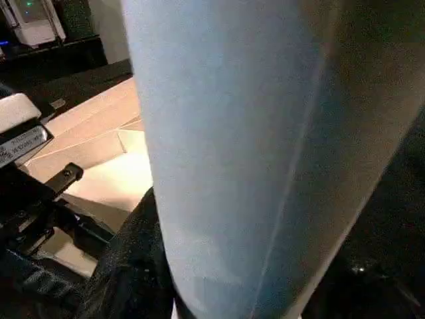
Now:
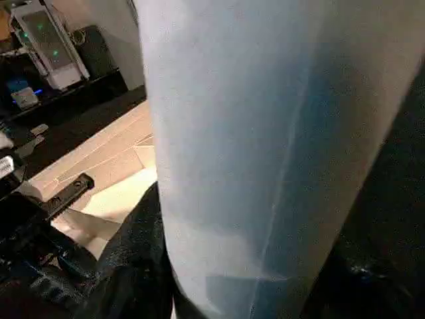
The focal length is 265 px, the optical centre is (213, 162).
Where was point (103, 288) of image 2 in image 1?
on the gripper
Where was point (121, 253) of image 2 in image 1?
on the gripper
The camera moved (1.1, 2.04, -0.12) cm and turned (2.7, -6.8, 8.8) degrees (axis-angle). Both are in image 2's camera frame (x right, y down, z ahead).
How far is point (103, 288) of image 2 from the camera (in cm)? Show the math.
Match in image 1: it moves with the camera, so can't triangulate
Depth ≈ 5.9 cm
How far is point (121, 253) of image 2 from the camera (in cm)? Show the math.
Match in image 1: it moves with the camera, so can't triangulate
Depth ≈ 6.7 cm
